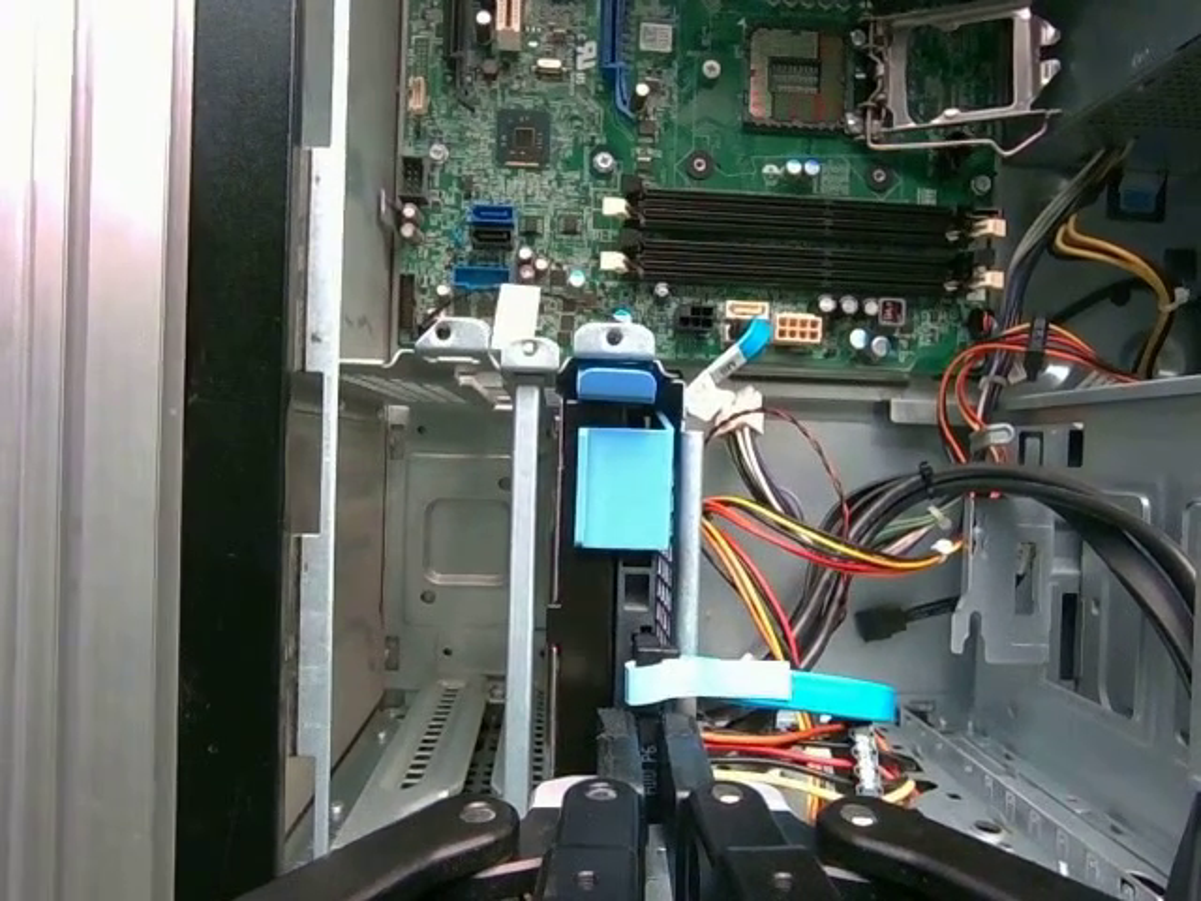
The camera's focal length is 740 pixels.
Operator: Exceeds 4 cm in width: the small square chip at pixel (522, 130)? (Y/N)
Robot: N
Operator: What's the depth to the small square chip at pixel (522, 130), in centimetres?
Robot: around 29.6 cm
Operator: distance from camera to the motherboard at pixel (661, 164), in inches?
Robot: around 11.9 in
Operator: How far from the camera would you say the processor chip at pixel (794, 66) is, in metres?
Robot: around 0.304 m
